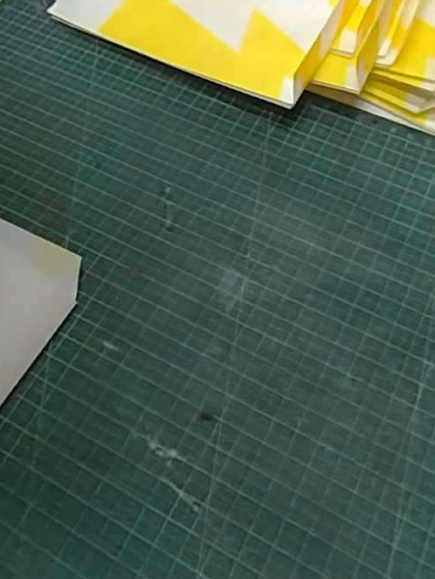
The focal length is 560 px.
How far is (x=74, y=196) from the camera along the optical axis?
29.4 cm

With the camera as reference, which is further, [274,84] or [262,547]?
[274,84]

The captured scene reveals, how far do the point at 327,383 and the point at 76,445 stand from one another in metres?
0.106

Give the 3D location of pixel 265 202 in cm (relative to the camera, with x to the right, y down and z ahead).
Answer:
(2.5, -4.5, 27.9)

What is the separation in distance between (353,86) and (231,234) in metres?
0.103

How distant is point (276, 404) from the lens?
0.241m

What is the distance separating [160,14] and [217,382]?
220mm

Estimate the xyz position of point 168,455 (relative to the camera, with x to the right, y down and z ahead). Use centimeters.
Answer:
(-1.9, 6.5, 24.0)

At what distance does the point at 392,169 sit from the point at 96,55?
192 millimetres

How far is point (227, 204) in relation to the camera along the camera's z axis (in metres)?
0.282

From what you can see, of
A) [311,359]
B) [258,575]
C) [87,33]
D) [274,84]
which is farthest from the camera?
[87,33]

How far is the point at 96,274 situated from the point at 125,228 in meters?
0.027

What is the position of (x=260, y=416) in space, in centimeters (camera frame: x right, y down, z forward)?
(1.9, 5.1, 24.0)

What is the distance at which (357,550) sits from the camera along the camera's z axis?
21.8cm

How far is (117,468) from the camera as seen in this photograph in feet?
0.790

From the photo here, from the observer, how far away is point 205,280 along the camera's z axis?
10.50 inches

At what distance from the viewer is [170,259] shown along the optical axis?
10.77 inches

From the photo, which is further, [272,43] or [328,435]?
[272,43]

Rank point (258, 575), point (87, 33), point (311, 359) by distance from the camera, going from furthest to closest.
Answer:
point (87, 33) → point (311, 359) → point (258, 575)

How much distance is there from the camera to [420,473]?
22.4 centimetres

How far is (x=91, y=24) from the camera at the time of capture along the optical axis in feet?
1.088

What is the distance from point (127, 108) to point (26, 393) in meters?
0.159
